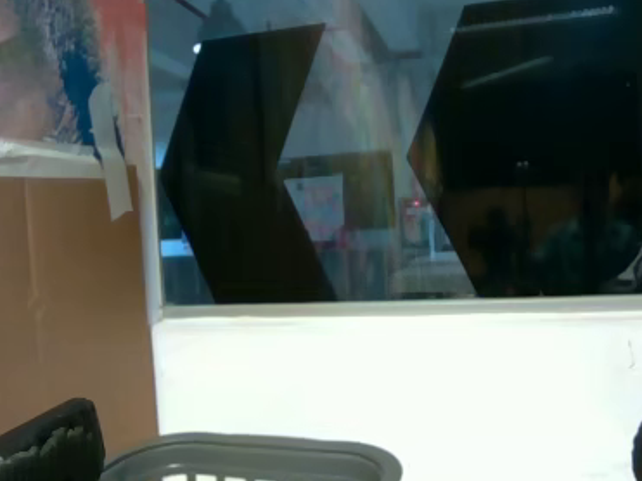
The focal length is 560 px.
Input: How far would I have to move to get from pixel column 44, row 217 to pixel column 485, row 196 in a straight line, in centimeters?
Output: About 56.9 centimeters.
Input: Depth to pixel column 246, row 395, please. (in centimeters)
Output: About 87.2 centimeters.
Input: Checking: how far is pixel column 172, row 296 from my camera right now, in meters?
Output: Maybe 0.919 meters.
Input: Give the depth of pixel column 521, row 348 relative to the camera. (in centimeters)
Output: It's about 75.4 centimeters away.
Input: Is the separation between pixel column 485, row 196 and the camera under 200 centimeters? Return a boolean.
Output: True
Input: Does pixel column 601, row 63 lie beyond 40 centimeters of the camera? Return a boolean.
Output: True
